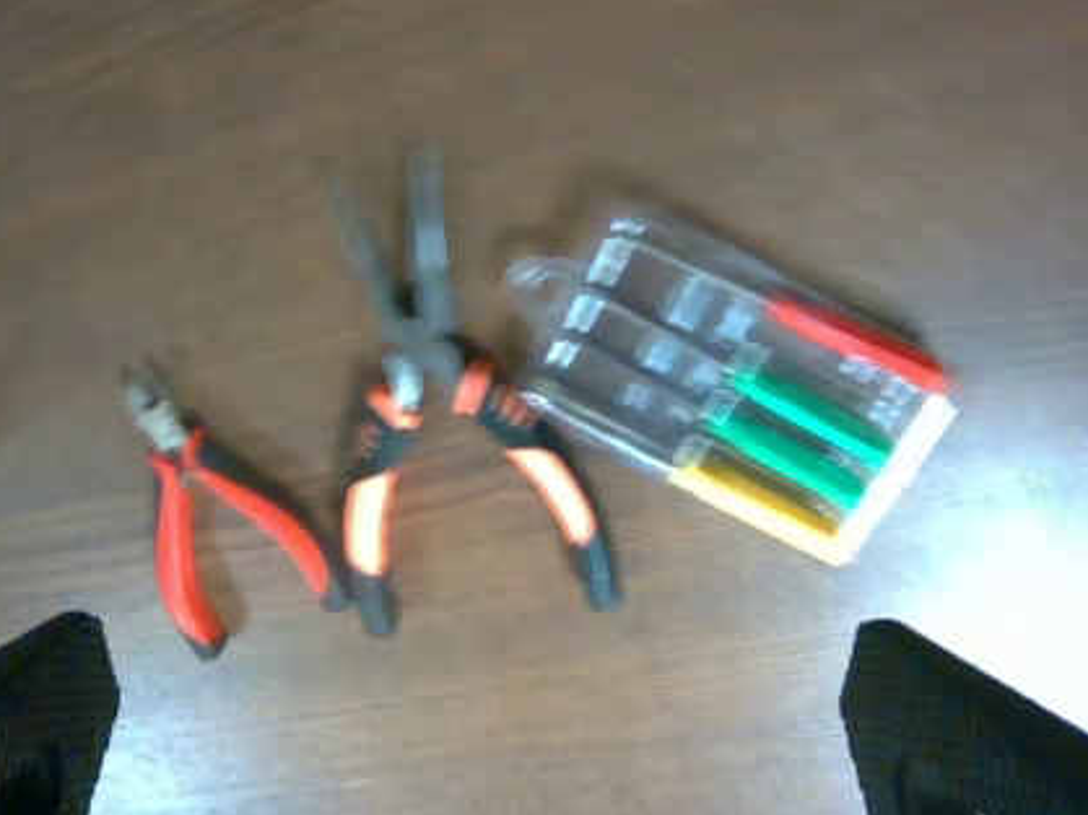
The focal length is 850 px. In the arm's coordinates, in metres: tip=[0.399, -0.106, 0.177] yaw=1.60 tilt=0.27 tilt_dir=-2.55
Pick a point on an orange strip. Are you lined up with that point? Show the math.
Orange strip: at (541, 465)
Going straight down, the gripper lands at: (565, 345)
Gap right in the image ≈ -0.006 m
Gap up in the image ≈ -0.038 m
Image right, in the arm's axes = (cos(yaw), sin(yaw)) = (cos(1.60), sin(1.60)) = (-0.029, 1.000)
Image up, in the arm's axes = (-sin(yaw), cos(yaw)) = (-1.000, -0.029)
Move = gap right × image right + gap up × image up = -0.006 × (-0.029, 1.000) + (-0.038) × (-1.000, -0.029) = (0.038, -0.005) m
Goal = tip + move = (0.399, -0.106) + (0.038, -0.005) = (0.437, -0.111) m
Distance to move = √(0.038² + (-0.005)²) = 0.038 m
Lined up (within 0.02 m)? 0.038 ≥ 0.02, so no
